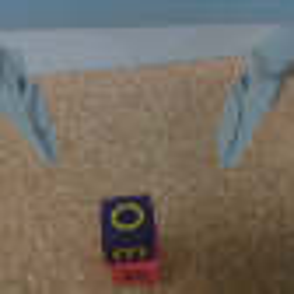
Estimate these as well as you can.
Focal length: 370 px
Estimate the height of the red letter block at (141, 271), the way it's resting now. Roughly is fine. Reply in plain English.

The red letter block at (141, 271) stands 4 cm high.

